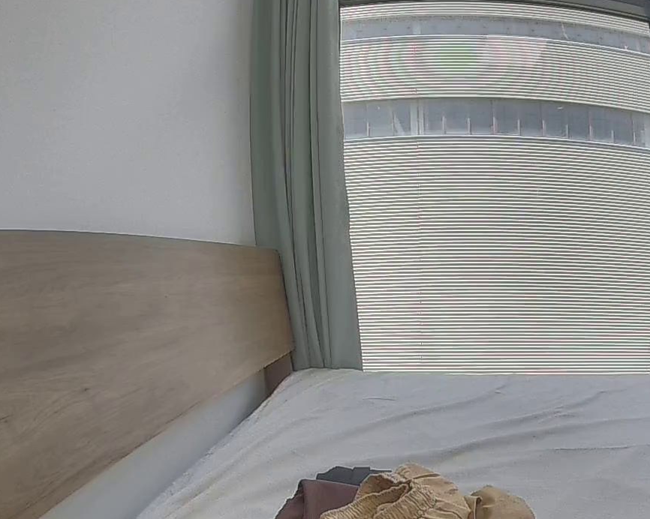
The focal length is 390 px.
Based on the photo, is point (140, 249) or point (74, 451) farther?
point (140, 249)

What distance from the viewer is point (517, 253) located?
1.456 meters

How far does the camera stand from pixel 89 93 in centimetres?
73.9

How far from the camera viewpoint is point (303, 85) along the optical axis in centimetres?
148.2

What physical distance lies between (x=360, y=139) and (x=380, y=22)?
1.809ft

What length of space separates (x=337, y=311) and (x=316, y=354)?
7.42 inches

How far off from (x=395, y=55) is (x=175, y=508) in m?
1.734

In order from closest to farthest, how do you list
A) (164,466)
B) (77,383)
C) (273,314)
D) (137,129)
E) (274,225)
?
(77,383) → (164,466) → (137,129) → (273,314) → (274,225)

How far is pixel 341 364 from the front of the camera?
4.867ft

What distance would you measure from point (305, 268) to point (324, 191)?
0.948 feet

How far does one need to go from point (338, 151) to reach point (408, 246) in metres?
0.448

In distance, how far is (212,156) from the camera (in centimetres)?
125.1

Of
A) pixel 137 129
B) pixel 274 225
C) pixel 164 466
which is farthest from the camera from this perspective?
pixel 274 225

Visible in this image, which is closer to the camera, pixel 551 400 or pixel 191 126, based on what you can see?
pixel 551 400

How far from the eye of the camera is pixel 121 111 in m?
0.839

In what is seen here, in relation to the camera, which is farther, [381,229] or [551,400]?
[381,229]

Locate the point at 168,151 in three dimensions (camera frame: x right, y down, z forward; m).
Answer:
(-0.399, -0.285, 1.015)

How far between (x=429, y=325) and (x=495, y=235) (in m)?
0.448

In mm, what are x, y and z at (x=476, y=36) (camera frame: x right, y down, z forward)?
(583, -978, 1536)

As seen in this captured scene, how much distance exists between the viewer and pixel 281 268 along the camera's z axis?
1.539 metres

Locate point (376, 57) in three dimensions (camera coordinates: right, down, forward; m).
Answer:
(0.185, -0.863, 1.631)

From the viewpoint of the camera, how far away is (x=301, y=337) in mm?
1510

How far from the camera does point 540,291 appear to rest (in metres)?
1.426
